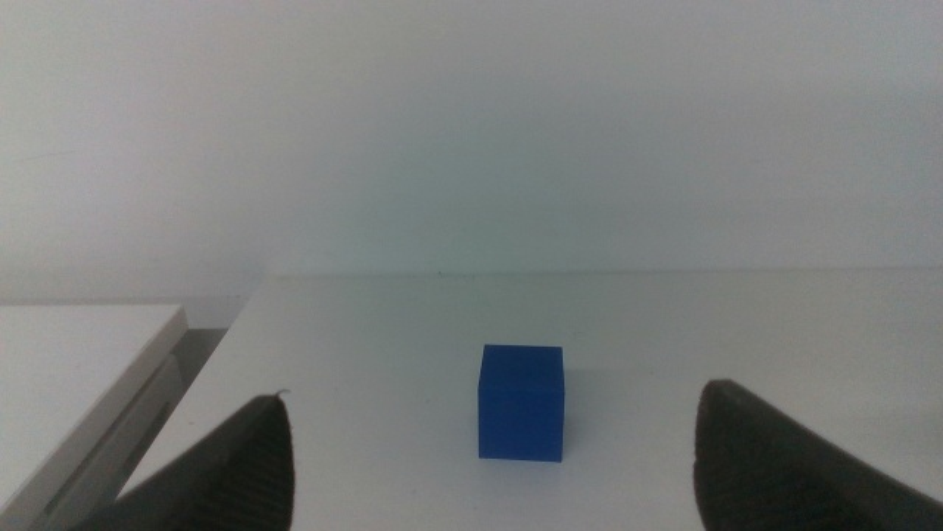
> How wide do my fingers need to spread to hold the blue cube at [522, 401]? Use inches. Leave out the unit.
2.0
